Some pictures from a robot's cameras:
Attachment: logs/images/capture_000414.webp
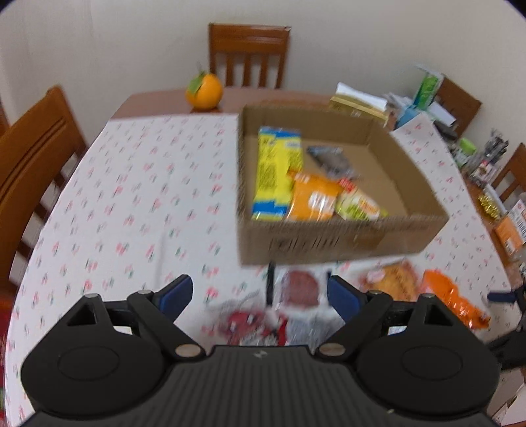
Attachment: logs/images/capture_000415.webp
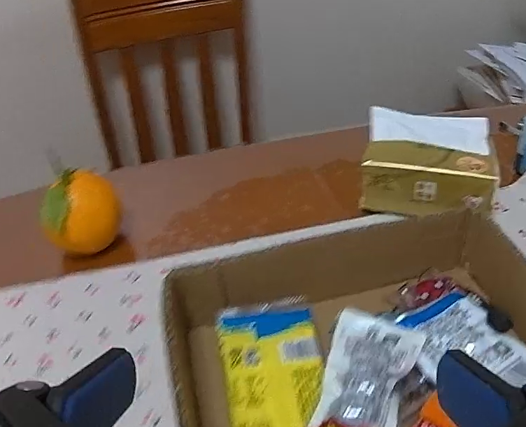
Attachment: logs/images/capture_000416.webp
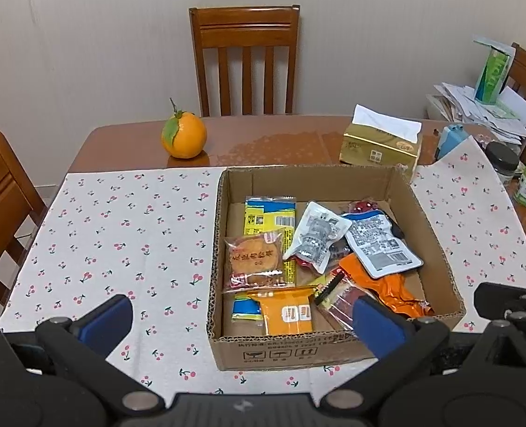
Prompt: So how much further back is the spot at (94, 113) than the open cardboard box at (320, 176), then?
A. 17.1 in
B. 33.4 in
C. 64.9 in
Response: B

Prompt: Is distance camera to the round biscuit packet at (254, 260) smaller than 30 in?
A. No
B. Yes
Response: B

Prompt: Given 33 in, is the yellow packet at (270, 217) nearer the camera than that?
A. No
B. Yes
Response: B

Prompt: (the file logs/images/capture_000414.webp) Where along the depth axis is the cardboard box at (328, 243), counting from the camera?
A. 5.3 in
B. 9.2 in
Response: B

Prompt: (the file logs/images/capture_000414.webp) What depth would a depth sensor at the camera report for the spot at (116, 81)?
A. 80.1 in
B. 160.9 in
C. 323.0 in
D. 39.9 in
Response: D

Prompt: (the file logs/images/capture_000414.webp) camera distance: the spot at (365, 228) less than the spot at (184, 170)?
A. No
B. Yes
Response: B

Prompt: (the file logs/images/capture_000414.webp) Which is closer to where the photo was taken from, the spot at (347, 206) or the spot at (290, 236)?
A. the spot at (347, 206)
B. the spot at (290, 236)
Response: B

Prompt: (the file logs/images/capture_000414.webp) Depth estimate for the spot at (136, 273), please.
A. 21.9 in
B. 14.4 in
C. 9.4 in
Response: C

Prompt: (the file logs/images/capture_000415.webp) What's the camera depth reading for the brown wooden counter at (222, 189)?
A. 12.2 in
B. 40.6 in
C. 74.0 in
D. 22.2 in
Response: D

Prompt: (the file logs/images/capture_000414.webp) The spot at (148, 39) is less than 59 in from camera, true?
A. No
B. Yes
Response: B

